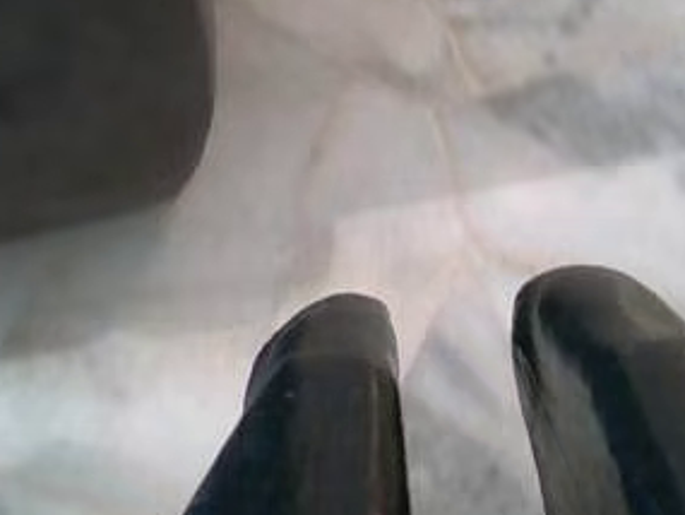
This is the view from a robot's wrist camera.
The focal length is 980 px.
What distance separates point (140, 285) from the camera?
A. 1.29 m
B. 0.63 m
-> B
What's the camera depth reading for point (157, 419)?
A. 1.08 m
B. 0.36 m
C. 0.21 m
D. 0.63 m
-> D
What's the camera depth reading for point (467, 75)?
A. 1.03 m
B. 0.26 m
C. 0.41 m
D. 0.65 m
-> D
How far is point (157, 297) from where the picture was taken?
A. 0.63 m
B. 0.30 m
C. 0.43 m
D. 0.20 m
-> A
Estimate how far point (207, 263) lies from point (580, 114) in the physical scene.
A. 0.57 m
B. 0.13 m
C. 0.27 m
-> C
